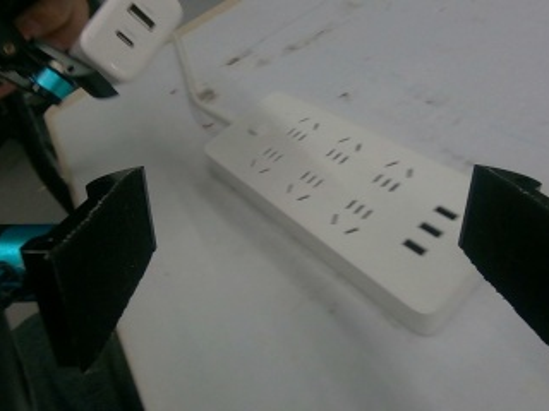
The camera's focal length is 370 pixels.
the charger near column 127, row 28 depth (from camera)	17.0 centimetres
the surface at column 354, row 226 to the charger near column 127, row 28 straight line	15.5 centimetres
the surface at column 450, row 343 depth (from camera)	19.2 centimetres
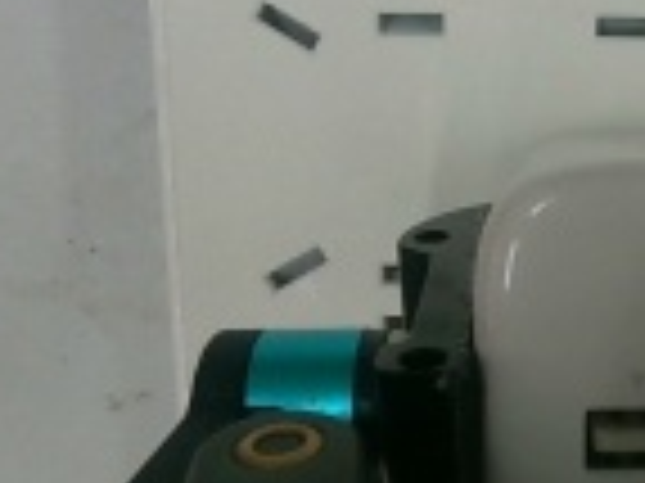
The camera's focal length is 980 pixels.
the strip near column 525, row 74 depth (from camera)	11.5 centimetres
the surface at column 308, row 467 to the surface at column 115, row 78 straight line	9.7 centimetres
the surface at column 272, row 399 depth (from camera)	9.0 centimetres
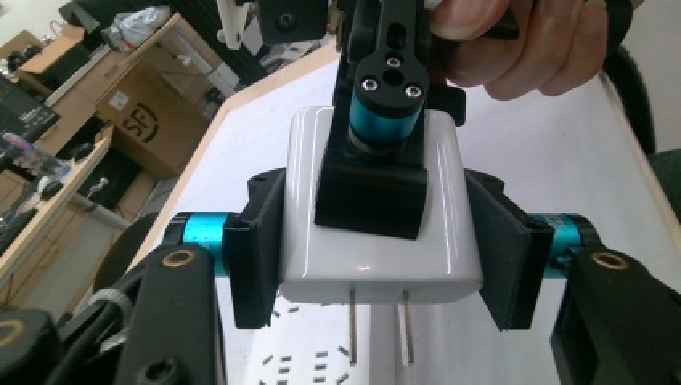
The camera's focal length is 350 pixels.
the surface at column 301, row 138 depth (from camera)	10.4 centimetres
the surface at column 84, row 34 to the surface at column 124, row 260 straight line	209.8 centimetres
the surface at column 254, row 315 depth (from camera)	8.1 centimetres
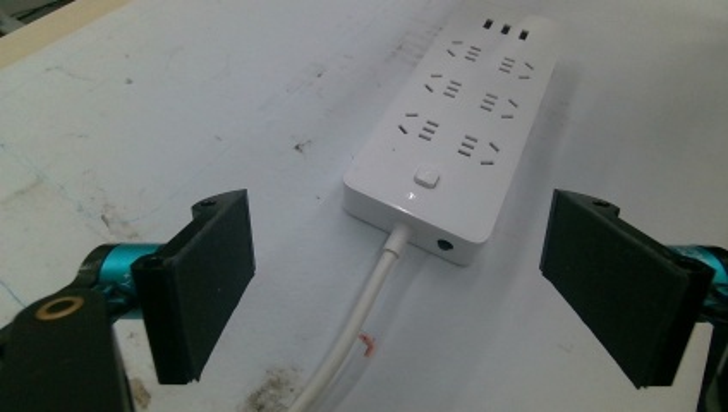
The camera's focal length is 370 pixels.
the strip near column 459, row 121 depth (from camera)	23.4 centimetres
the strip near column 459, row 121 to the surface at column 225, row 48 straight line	21.0 centimetres
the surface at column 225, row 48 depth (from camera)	31.4 centimetres
